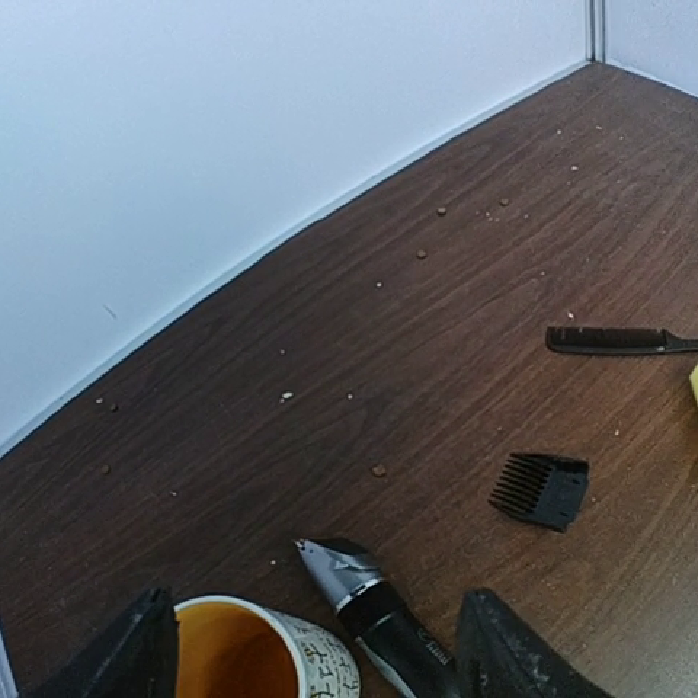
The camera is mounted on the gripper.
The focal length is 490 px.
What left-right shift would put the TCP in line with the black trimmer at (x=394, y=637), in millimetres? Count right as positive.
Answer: 45
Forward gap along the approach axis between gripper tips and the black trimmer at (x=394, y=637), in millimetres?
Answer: 99
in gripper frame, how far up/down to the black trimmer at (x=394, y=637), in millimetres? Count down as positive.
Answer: 157
